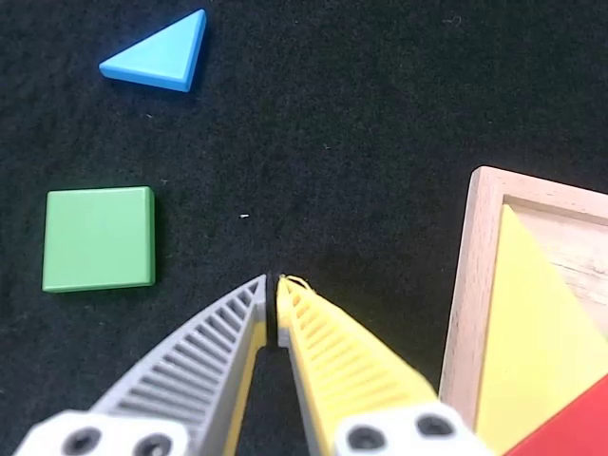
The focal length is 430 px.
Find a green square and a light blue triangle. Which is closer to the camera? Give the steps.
Green square: pixel (100, 238), depth ≈ 15.1 cm
Light blue triangle: pixel (161, 56), depth ≈ 17.1 cm
Depths: 15.1 < 17.1
Closer: green square
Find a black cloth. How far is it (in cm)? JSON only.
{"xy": [380, 94], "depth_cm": 18.0}
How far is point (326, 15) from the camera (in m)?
0.187
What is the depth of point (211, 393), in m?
0.088
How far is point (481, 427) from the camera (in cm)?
15.0
